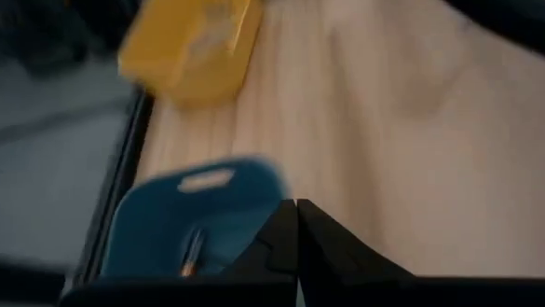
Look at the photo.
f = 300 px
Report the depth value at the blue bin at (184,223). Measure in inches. 11.2 in
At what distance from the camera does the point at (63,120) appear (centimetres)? 197.7 cm
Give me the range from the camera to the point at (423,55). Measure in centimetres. 29.8 cm
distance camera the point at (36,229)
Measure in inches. 62.1 in
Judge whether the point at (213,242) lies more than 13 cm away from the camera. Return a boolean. true
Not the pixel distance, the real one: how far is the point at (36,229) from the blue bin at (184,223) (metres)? 1.791 m
